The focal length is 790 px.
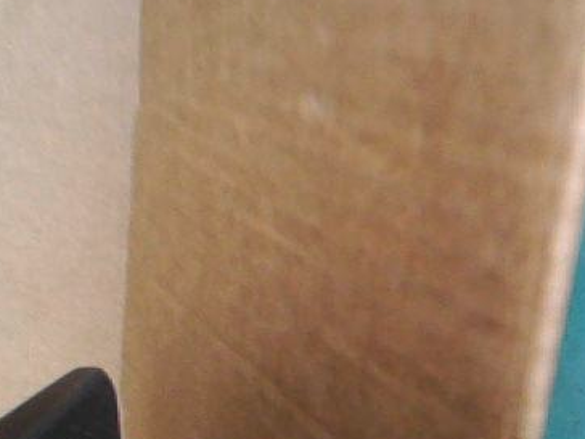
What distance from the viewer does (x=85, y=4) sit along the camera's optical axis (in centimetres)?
18.5

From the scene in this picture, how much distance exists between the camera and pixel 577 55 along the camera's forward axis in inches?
2.54

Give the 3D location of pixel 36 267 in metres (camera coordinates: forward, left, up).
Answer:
(0.203, 0.062, -0.012)

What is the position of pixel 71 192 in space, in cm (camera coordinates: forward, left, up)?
(19.7, 5.2, 0.7)

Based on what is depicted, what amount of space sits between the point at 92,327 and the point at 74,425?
9.8 cm

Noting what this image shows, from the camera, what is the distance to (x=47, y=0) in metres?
0.187

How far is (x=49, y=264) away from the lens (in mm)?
202

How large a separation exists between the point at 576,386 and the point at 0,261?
142mm

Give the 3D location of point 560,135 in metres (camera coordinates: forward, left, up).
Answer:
(0.067, -0.023, 0.007)

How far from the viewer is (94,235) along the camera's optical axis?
7.79 inches

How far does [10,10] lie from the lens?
0.190 m

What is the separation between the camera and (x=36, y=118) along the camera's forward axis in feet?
0.638

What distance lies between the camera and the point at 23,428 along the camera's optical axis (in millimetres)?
101

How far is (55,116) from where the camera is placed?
0.634 ft
